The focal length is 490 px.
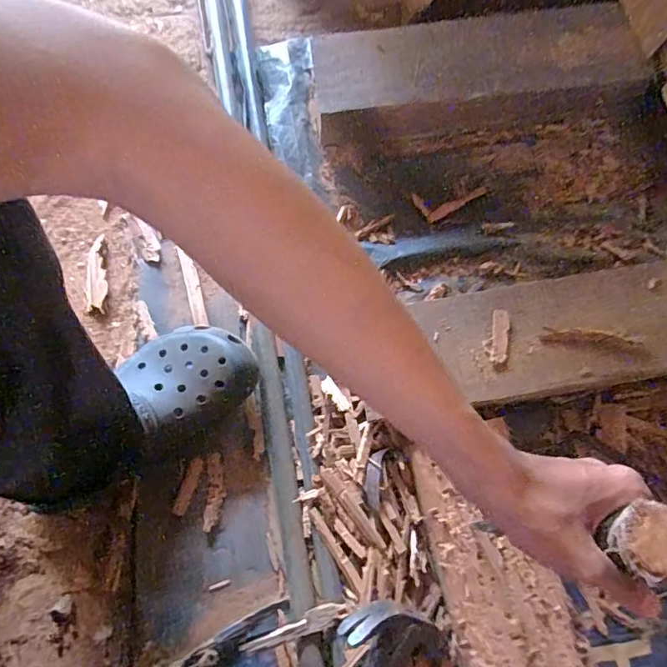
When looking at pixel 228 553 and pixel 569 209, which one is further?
pixel 569 209

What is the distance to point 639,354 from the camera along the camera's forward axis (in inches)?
19.76

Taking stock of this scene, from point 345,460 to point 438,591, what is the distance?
16.3 cm

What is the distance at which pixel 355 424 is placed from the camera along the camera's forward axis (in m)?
0.53

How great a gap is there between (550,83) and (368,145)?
226mm

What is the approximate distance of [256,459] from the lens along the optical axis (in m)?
0.54

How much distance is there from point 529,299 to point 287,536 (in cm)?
35.1

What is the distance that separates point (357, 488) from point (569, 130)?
0.50 metres

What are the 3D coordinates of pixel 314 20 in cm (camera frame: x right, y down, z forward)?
(-2.8, -46.2, 73.2)

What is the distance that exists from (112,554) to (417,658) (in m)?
0.33

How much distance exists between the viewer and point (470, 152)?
629mm

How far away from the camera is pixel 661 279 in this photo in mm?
523

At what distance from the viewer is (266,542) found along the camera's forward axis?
519mm

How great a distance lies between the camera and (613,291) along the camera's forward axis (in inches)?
20.40

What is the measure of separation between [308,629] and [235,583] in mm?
90

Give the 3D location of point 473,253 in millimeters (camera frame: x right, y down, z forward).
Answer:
(169, -97, 599)

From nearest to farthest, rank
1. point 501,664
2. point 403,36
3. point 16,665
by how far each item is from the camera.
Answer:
point 501,664 < point 16,665 < point 403,36

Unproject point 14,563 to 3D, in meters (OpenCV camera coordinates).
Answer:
(-0.340, 0.245, 0.519)

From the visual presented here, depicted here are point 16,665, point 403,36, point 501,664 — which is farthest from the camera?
point 403,36

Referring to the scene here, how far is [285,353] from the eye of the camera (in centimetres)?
57.3

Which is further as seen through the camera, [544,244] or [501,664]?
[544,244]

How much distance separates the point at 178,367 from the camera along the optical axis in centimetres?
51.6

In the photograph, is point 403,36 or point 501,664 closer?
point 501,664
